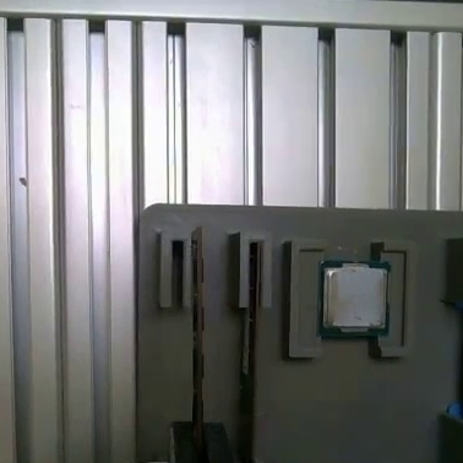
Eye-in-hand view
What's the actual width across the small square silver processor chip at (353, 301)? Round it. ~0.03 metres
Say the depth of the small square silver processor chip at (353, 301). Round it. ~0.23 metres
